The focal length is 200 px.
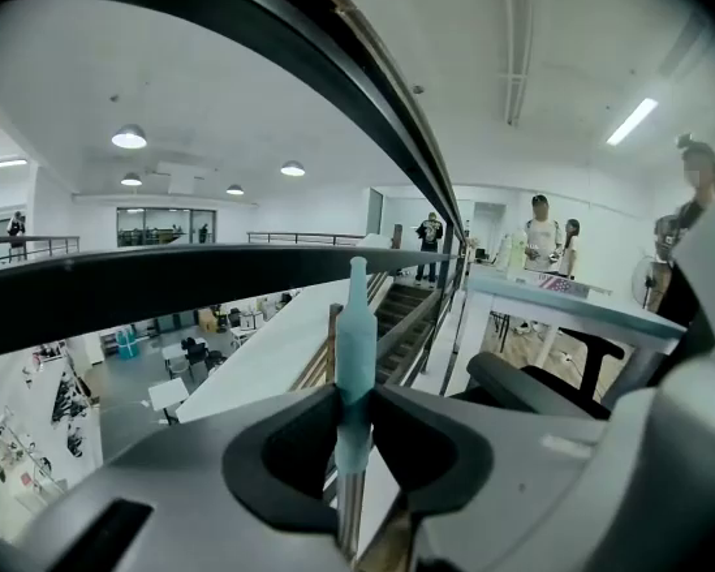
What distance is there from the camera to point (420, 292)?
3.982 meters

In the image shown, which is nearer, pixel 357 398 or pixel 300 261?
pixel 357 398

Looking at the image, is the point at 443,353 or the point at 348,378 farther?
the point at 443,353

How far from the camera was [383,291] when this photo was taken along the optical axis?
4022mm

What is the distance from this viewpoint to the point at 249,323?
5.309 metres

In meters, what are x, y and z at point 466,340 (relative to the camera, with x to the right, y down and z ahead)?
(0.308, 0.152, 0.506)

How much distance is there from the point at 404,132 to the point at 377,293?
3676 mm

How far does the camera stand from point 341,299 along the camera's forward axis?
10.119 ft

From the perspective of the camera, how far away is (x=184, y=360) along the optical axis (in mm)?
3577

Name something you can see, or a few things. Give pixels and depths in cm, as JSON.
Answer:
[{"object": "broom handle", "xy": [357, 336], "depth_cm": 10.2}]

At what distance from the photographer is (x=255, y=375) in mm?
1883

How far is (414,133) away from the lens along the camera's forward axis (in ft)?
0.790

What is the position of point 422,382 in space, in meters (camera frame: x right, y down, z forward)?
(0.385, 0.564, 1.061)

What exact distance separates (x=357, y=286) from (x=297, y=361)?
262.4cm

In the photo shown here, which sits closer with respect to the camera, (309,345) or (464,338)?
(464,338)

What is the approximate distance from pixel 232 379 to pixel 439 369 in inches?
74.68

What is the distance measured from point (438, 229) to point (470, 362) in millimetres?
4268

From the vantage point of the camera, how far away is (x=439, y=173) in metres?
0.390
